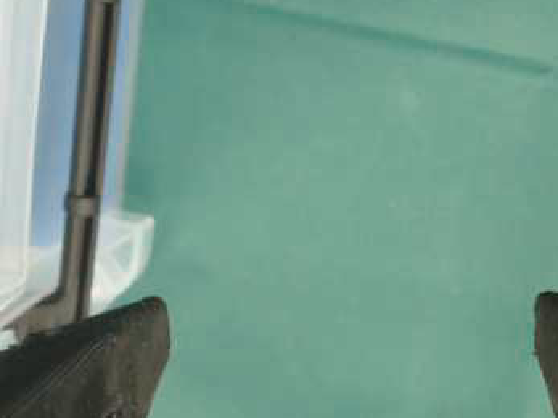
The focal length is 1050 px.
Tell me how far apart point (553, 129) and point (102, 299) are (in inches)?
6.77

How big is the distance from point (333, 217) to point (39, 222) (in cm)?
13.0

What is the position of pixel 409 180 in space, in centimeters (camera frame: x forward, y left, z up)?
(38.2, -4.8, 1.0)

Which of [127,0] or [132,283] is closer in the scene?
[127,0]

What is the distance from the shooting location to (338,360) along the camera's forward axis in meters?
0.404

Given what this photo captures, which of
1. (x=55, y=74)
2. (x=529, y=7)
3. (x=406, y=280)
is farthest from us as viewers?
(x=406, y=280)

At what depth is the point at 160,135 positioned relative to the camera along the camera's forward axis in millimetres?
398

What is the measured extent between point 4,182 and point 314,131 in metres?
0.165

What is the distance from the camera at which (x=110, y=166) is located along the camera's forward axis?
1.283 feet

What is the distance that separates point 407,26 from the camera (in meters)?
0.369

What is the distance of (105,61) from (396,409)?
0.188 metres

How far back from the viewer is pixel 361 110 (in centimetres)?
38.0

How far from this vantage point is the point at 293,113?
386mm

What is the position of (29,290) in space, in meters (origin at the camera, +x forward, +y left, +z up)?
(0.290, 0.068, -0.022)

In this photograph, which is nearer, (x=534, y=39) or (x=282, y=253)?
(x=534, y=39)

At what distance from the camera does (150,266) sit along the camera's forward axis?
412 millimetres

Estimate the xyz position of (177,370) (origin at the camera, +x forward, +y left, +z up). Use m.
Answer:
(0.420, 0.041, -0.065)

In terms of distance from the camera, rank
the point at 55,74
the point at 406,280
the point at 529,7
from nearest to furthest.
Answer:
the point at 55,74, the point at 529,7, the point at 406,280

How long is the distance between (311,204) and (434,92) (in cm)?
6.2

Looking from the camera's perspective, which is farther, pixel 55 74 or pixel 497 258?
pixel 497 258

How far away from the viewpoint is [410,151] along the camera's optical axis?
1.245 ft

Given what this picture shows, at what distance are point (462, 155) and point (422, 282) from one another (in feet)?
0.166

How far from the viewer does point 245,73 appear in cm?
38.6
